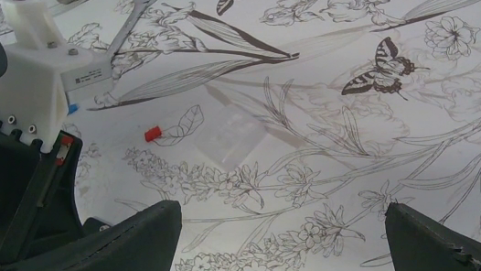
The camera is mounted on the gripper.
Input: Which way, and how far, should the hand shift sideways to be centered on the red fuse? (Unit: cm)
Output: Left 14.7 cm.
Input: Measured only along the gripper's pointing direction, how far away from the fingertips is the red fuse? (Unit: cm)
Output: 20.7 cm.
